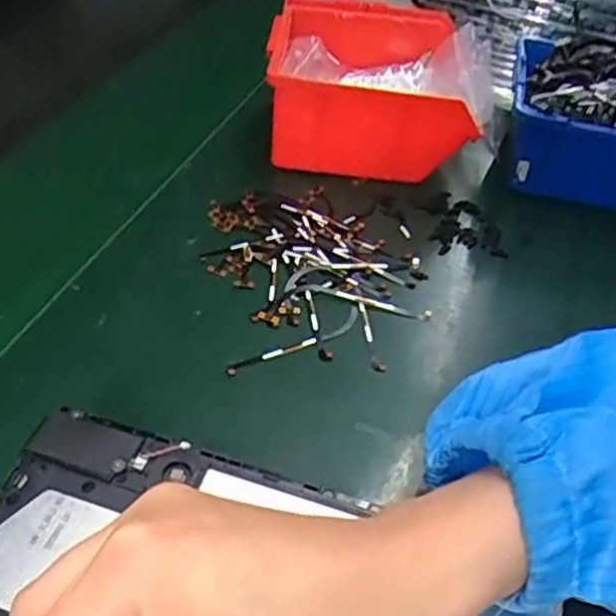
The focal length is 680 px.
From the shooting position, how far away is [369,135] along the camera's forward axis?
417 millimetres

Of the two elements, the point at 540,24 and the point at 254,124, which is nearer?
the point at 254,124

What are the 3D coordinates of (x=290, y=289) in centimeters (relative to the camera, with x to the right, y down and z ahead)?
(-1.0, -1.0, 36.7)

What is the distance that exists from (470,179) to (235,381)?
24.0 cm

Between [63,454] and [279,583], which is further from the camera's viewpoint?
[63,454]

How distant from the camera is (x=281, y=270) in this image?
379 millimetres

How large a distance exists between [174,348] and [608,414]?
0.661 feet

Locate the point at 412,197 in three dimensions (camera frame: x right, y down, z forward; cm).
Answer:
(6.6, -7.0, 43.1)

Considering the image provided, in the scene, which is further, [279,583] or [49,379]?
[49,379]

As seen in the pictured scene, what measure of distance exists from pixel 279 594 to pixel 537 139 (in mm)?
330

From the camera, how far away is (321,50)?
1.507 feet

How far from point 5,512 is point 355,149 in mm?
287

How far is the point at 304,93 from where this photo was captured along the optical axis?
0.405 meters

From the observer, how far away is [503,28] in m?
0.510

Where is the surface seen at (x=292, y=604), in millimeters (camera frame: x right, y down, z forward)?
(-4, 74, 169)

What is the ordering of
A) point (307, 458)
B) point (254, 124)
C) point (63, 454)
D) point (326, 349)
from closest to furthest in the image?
point (63, 454), point (307, 458), point (326, 349), point (254, 124)

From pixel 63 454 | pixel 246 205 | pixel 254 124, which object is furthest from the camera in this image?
pixel 254 124

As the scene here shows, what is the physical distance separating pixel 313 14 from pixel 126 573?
416 millimetres

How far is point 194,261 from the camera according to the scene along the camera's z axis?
14.96 inches

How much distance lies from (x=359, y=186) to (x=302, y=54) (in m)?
0.099

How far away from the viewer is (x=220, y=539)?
17.7 centimetres

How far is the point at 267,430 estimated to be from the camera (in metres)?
0.303

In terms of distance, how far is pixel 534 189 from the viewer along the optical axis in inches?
17.13
